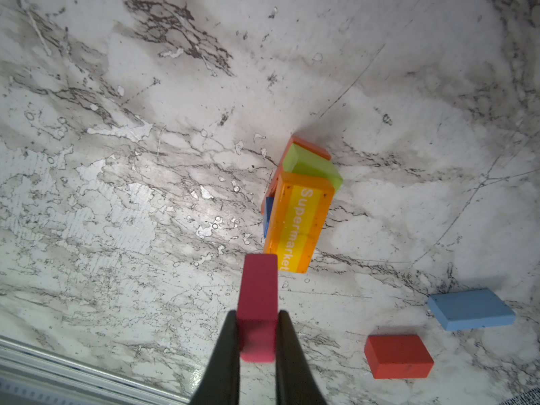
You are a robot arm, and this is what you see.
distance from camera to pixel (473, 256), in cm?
22.7
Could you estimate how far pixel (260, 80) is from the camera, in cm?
14.7
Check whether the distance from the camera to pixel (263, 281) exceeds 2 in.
Yes
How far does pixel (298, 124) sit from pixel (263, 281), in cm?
10.9
